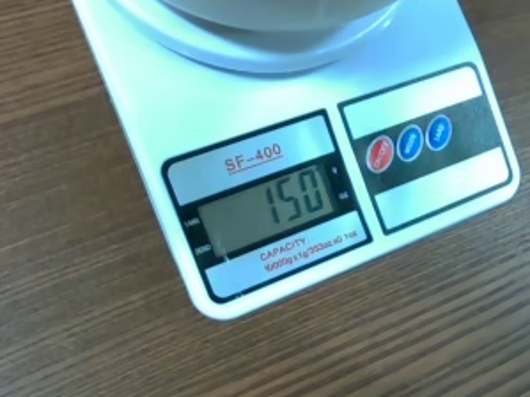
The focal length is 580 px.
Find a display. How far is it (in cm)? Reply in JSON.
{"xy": [289, 201], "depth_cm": 21.9}
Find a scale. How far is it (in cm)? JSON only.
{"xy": [321, 147], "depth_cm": 22.4}
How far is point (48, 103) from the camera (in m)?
0.218
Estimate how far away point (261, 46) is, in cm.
20.3
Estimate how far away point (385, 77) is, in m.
0.234
